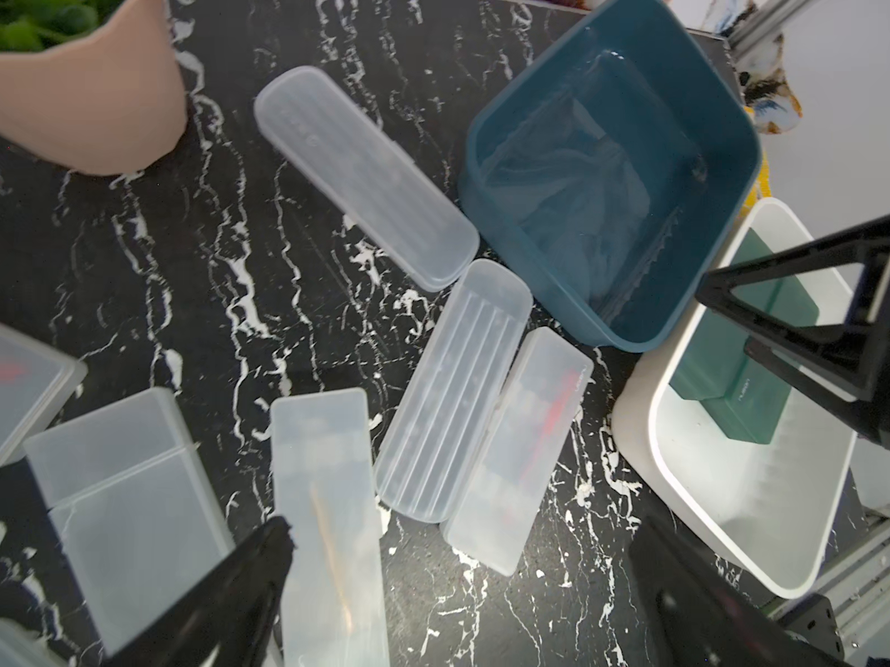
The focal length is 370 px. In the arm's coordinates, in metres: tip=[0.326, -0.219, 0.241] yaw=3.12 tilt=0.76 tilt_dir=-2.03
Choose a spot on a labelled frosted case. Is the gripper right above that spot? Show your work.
Labelled frosted case: at (323, 133)
Spot straight below the gripper: (363, 453)
Gap right in the image ≈ -0.045 m
Gap up in the image ≈ 0.247 m
Image right, in the arm's axes = (cos(yaw), sin(yaw)) = (cos(3.12), sin(3.12)) = (-1.000, 0.022)
Image up, in the arm's axes = (-sin(yaw), cos(yaw)) = (-0.022, -1.000)
Move = gap right × image right + gap up × image up = -0.045 × (-1.000, 0.022) + 0.247 × (-0.022, -1.000) = (0.040, -0.248) m
New position = tip + move = (0.326, -0.219) + (0.040, -0.248) = (0.366, -0.467) m
Length of the move = √(0.040² + (-0.248)²) = 0.251 m
Lined up (within 0.02 m)? 0.251 ≥ 0.02, so no
